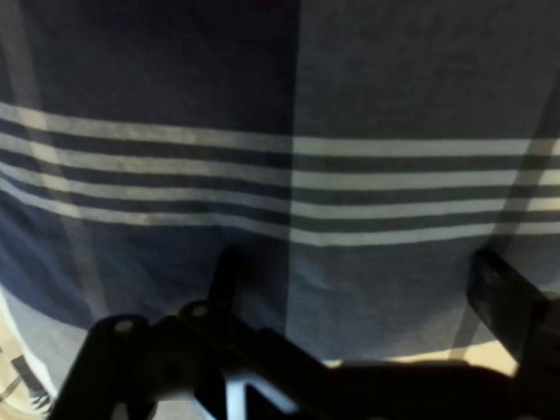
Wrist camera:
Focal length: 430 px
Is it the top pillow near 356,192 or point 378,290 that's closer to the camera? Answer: the top pillow near 356,192
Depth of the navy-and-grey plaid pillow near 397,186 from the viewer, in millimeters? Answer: 134 millimeters
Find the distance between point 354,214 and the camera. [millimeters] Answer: 138 millimeters
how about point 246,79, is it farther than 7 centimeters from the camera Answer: yes
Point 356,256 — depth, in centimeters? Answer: 14.7 centimeters
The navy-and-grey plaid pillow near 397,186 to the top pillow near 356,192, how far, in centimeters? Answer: 1.3 centimeters
